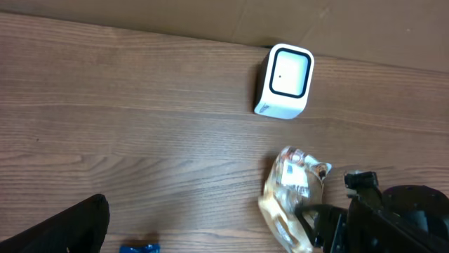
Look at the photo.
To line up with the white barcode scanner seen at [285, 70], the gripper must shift right.
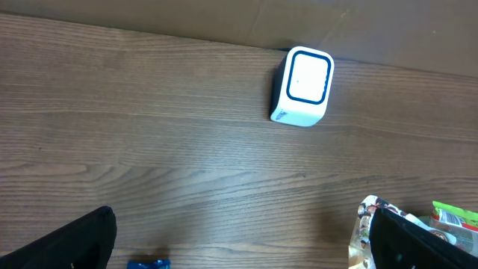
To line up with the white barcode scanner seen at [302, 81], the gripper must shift right.
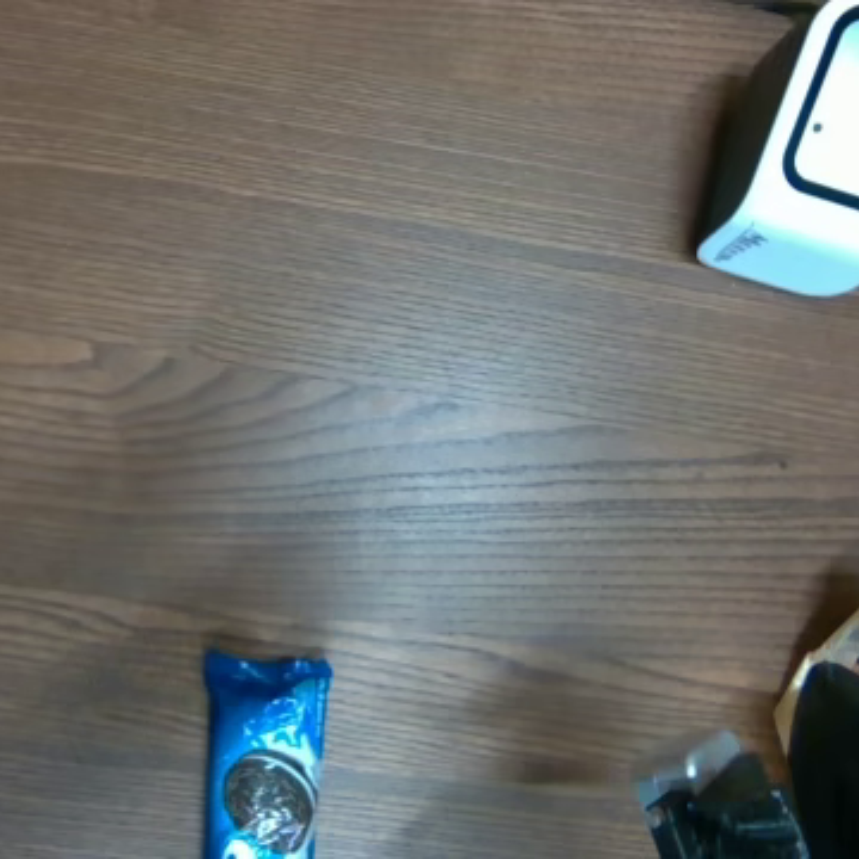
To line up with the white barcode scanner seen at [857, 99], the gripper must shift right.
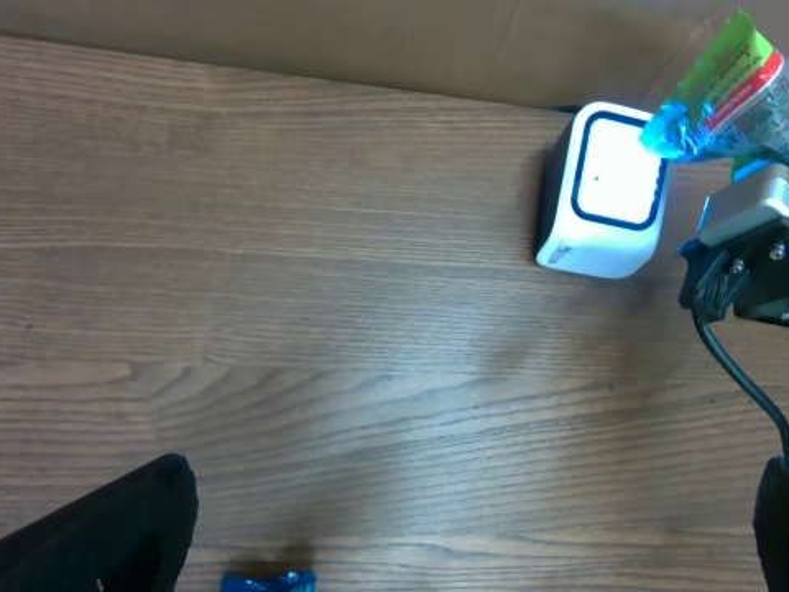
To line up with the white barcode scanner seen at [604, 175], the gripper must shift right.
